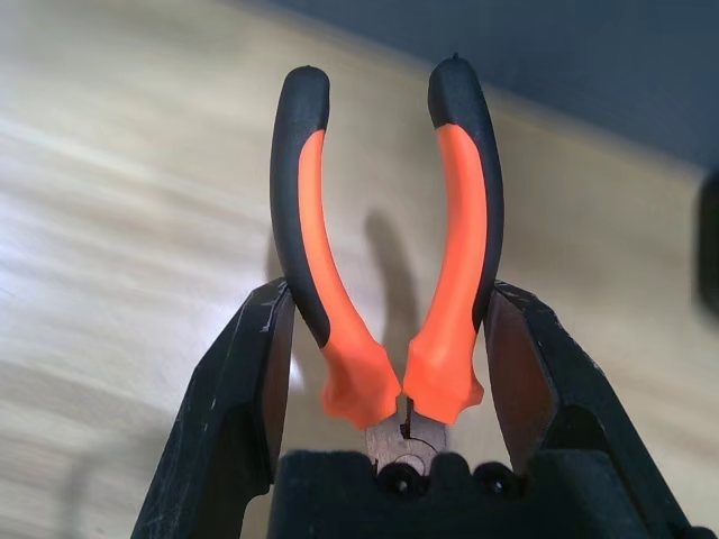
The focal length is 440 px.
What is the direct line distance between the orange-and-black pliers located at (309, 226) and the point at (290, 143), in cm? Reply in plain English.

My estimate is 2.1 centimetres.

Distance of the orange-and-black pliers located at (309, 226) from camera < 5 centimetres? Reply YES or NO.

NO

How far do you reckon the point at (658, 401) is from the point at (117, 373), in cm? Reply in plain English.

I'd say 20.0 centimetres.

distance camera the point at (66, 75)
I need it in cm. Reply in plain English.

I'd estimate 18.3 centimetres.

